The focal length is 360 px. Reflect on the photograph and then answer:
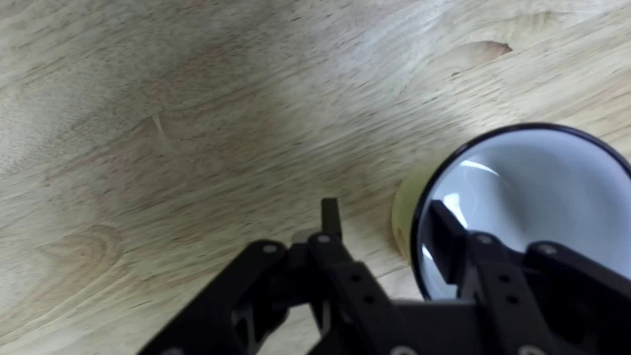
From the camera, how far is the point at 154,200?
0.24 m

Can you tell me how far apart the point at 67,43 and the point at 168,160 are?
0.327 ft

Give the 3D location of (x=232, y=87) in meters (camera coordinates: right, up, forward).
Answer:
(-0.054, 0.059, 0.232)

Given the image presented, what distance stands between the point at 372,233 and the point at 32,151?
0.750ft

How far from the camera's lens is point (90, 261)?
0.24 m

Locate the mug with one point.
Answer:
(552, 178)

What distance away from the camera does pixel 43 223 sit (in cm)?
23.9

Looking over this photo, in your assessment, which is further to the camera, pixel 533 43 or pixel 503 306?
pixel 533 43

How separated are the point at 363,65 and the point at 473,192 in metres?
0.10

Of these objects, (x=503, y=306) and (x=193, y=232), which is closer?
(x=503, y=306)

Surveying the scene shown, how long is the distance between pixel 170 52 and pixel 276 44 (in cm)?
6.8

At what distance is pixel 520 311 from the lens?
8.4 cm

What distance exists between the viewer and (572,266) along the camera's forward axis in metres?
0.11

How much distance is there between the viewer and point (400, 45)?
0.745 feet

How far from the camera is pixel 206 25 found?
23.1 centimetres

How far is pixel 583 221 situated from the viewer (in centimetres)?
16.1

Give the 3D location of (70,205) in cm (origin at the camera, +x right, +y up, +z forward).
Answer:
(-16.2, -1.7, 23.8)
